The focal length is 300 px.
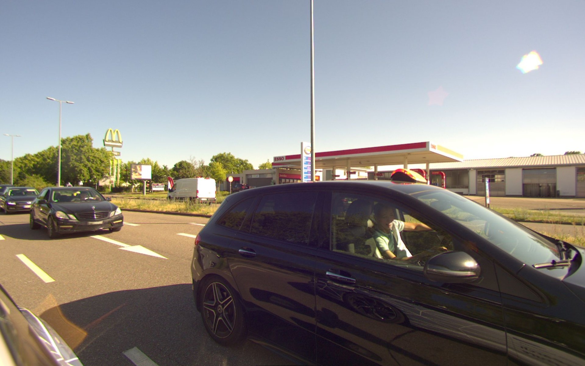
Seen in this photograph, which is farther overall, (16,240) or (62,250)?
(16,240)

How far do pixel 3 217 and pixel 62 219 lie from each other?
33.6ft

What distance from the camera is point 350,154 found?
38.5 metres

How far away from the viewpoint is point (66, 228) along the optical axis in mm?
8946

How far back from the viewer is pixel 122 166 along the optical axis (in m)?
78.1

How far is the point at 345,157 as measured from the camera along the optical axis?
38.9 m

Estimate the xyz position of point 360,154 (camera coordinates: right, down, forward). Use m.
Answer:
(9.00, -3.26, 37.57)

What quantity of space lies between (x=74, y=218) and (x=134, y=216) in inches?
274

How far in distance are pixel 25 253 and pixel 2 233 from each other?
458cm

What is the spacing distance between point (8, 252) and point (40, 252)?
2.76 ft

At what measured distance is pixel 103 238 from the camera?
878 cm

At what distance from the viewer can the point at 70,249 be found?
7205 mm

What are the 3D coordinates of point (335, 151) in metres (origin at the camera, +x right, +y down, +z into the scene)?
(6.30, -3.88, 39.92)

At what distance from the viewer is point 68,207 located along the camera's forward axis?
917cm

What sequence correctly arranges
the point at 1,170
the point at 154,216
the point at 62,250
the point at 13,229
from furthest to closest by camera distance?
the point at 1,170, the point at 154,216, the point at 13,229, the point at 62,250

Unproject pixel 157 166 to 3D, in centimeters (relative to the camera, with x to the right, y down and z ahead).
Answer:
(-3102, -365, 7227)

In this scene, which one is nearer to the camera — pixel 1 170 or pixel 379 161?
pixel 379 161

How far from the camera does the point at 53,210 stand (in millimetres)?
8889

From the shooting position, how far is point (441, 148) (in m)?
35.7

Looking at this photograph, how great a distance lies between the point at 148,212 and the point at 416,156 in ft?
106

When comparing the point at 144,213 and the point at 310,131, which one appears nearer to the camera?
the point at 310,131

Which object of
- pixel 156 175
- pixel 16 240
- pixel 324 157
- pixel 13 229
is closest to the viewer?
pixel 16 240

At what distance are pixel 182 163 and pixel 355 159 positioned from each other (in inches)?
1875
